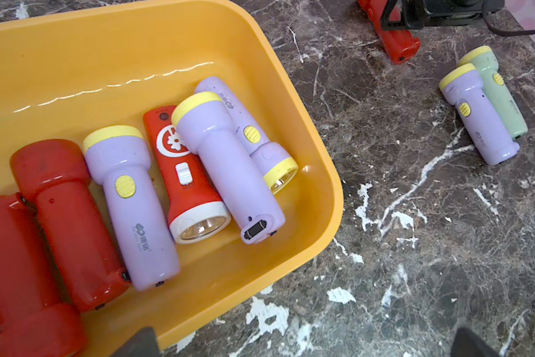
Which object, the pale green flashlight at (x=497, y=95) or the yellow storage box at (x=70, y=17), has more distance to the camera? The pale green flashlight
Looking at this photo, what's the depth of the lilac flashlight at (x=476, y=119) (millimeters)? ~365 millimeters
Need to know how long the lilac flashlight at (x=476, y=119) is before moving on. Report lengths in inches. ~4.7 inches
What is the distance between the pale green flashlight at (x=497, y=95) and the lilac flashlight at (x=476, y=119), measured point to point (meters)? ~0.044 meters
